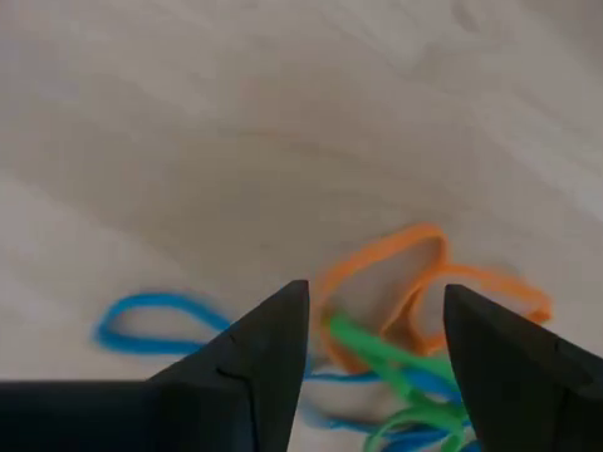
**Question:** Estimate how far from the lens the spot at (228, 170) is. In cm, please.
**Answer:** 13.7 cm.

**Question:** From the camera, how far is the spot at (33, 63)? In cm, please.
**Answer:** 12.9 cm.

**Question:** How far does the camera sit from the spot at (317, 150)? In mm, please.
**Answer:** 135 mm.

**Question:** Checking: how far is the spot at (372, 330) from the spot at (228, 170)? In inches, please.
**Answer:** 3.1 in.

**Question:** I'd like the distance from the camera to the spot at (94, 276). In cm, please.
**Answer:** 15.0 cm.

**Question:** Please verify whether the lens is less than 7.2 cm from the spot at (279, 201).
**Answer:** No.

